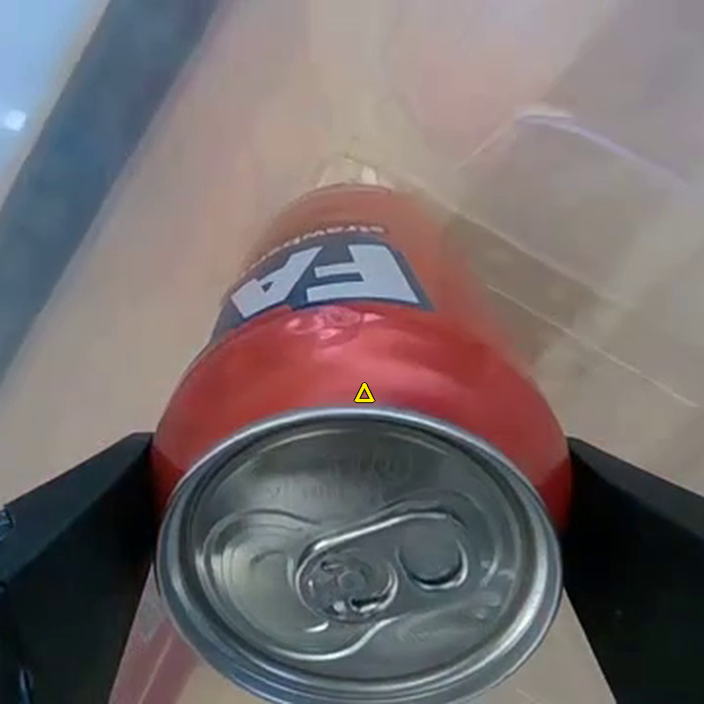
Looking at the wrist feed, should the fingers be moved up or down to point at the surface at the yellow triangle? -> up
